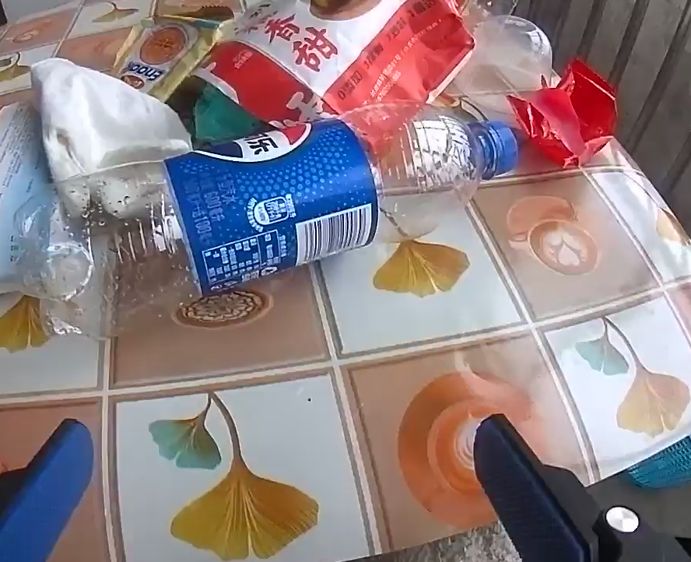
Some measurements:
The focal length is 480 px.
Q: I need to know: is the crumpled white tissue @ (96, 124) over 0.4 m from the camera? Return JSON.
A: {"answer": false}
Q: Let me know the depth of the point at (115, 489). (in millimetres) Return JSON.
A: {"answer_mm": 153}
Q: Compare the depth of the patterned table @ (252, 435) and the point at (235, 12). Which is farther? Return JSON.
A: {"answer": "point at (235, 12)"}
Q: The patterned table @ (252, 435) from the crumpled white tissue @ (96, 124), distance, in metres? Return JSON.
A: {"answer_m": 0.197}
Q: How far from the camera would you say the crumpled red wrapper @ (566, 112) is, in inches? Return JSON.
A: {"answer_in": 11.4}
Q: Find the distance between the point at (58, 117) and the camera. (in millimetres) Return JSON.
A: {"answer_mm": 217}
